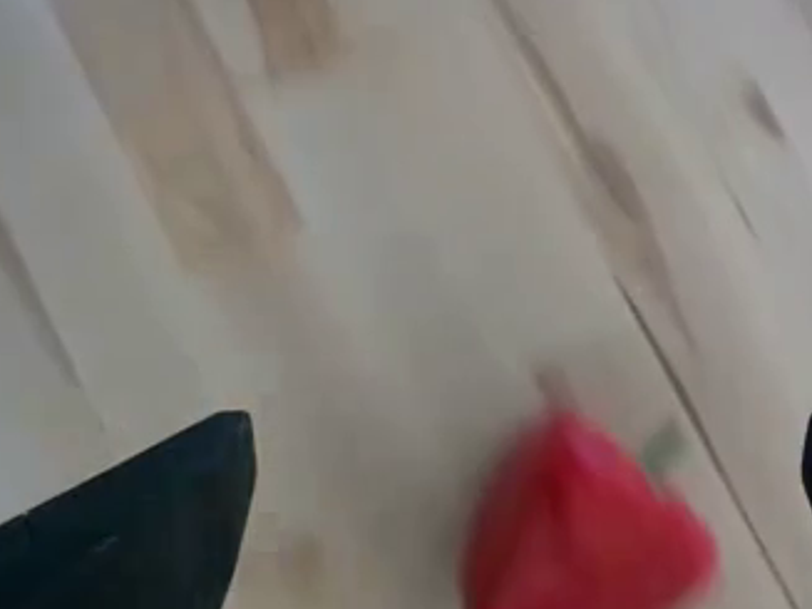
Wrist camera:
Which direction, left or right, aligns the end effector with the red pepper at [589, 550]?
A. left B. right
B. right
